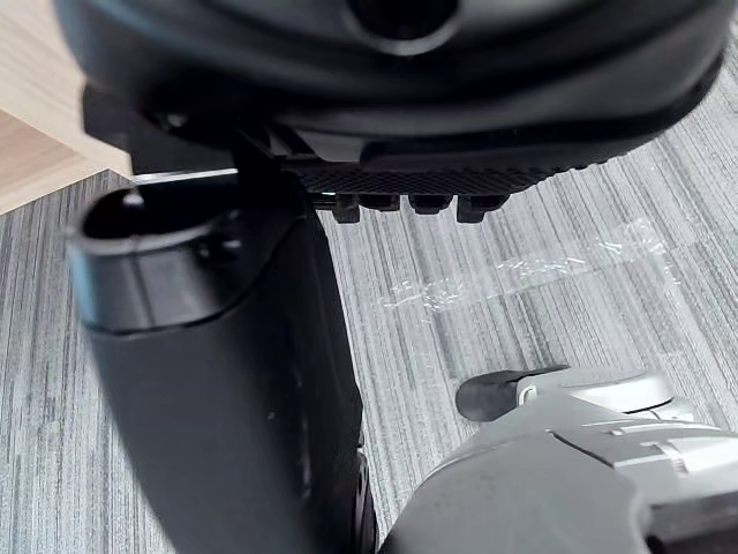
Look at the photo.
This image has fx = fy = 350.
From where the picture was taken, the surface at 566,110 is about 0.065 m away.
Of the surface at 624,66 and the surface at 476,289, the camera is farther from the surface at 476,289.
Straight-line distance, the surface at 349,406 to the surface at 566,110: 0.080 m.
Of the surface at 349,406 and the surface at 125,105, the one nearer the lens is the surface at 125,105.
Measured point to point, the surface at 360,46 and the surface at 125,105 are 0.042 m apart.
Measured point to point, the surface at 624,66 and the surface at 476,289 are 0.571 m apart.
